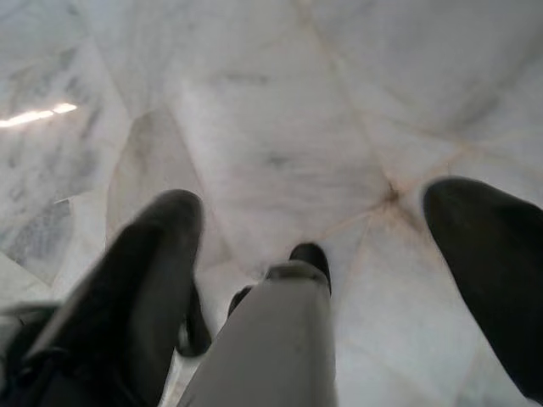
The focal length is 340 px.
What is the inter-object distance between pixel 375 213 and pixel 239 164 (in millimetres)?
254

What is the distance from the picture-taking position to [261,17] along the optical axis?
620 millimetres

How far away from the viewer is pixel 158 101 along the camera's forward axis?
2.173 feet

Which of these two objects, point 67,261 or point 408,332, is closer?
point 408,332

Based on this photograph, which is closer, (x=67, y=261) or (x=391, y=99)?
(x=391, y=99)

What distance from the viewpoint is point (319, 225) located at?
0.59m

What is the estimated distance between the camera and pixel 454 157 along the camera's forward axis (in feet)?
1.81

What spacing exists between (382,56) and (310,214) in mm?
294

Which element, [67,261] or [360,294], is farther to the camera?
[67,261]

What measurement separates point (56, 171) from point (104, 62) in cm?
25.0

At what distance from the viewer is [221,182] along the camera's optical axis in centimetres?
62.9

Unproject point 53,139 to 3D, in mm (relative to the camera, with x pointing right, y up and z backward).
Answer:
(-461, 128, -720)

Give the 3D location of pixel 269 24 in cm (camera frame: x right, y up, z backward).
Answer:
(-0.3, 31.9, -61.6)

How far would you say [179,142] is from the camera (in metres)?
0.65

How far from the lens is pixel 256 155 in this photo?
2.020ft

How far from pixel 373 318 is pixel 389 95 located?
0.38 metres

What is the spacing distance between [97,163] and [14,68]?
33.3 cm

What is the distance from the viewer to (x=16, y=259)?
72.6 centimetres

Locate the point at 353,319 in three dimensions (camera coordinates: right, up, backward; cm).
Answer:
(14.1, -20.5, -58.1)

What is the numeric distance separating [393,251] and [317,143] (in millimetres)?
223

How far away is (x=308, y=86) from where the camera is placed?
1.965 feet
